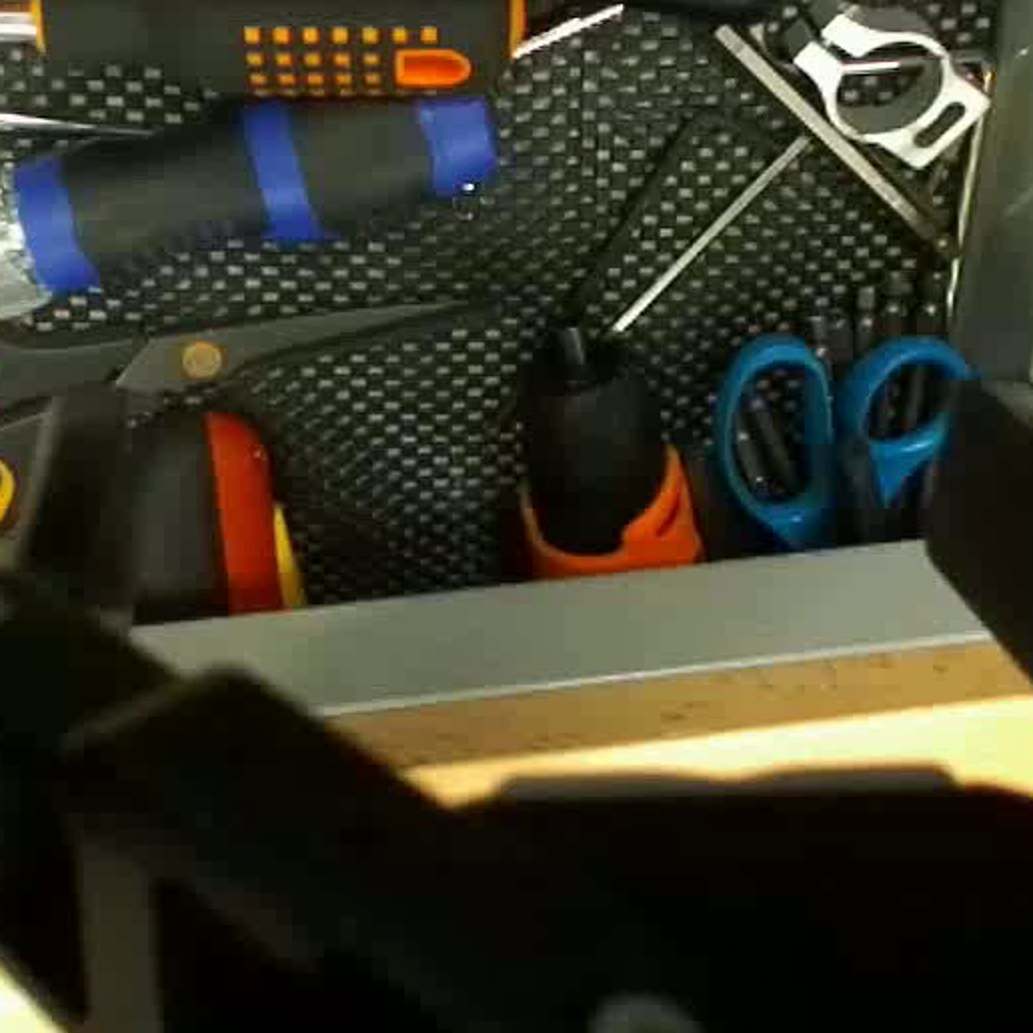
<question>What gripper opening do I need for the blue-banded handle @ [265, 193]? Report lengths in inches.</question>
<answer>Something like 1.3 inches.</answer>
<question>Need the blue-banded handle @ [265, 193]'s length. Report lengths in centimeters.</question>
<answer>Best guess, 11.2 centimeters.</answer>
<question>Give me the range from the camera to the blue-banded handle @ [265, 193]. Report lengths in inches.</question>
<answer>That's 13.4 inches.</answer>
